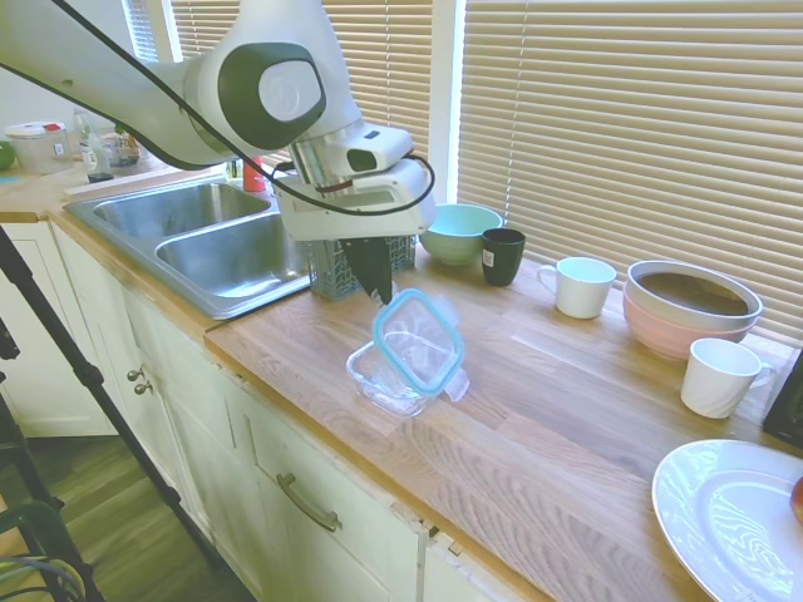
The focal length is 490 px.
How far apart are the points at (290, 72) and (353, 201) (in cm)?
16.1
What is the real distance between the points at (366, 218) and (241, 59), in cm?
20.8
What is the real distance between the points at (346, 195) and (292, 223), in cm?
9.9
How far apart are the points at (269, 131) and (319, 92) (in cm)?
6.7
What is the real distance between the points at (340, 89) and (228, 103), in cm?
13.2
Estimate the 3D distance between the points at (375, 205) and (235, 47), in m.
0.201
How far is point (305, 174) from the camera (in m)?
0.521
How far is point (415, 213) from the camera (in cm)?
51.1
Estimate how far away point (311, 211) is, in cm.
58.0
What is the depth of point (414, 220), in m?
0.519
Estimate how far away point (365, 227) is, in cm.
55.6
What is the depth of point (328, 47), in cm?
46.3
